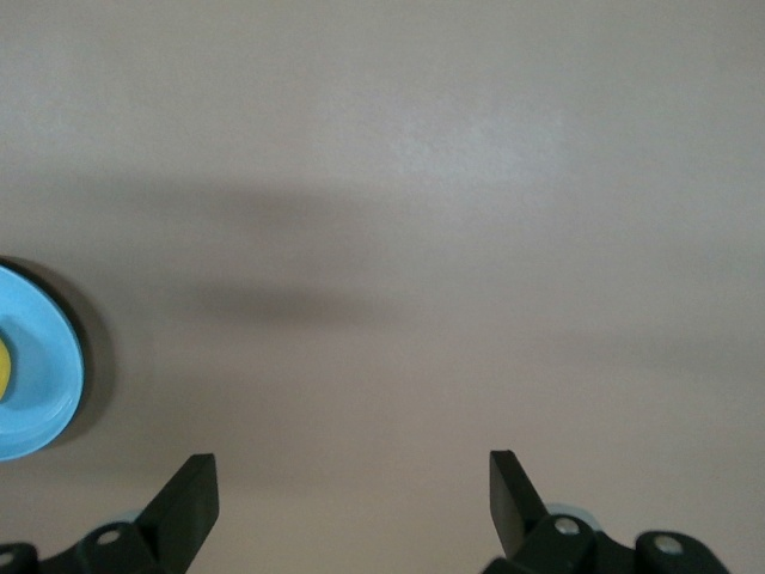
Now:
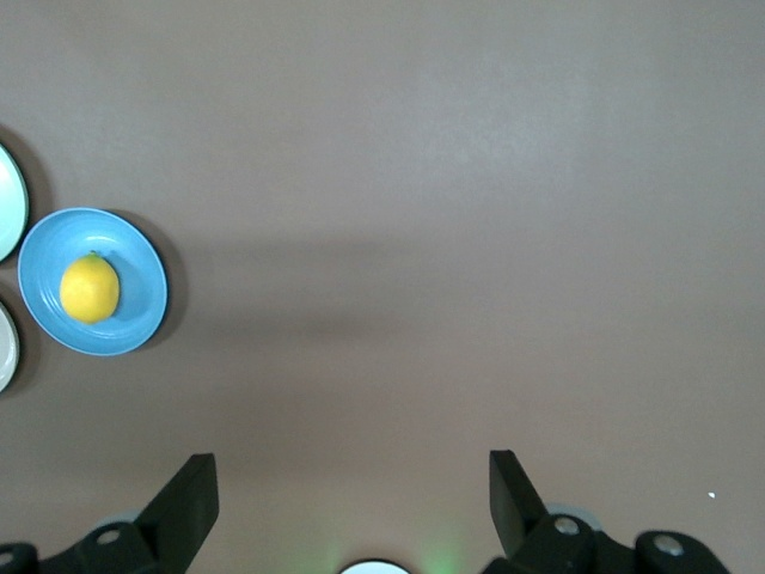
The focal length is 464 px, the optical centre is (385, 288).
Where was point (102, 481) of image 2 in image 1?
out of view
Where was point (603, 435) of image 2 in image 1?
out of view
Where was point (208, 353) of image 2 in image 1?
[136, 458]
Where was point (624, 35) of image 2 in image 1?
[734, 120]
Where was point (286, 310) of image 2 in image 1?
[250, 414]
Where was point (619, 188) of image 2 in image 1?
[694, 307]
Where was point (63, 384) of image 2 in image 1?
out of view
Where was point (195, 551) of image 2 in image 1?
on the gripper
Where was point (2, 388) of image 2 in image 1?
out of view
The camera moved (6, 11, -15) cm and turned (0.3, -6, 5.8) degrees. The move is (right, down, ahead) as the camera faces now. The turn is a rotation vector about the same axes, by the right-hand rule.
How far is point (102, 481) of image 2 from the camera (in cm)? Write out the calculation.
In image 1: out of view, so can't triangulate
Depth ≈ 70.0 cm
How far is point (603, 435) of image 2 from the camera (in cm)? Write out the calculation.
In image 1: out of view, so can't triangulate
Depth ≈ 63.9 cm
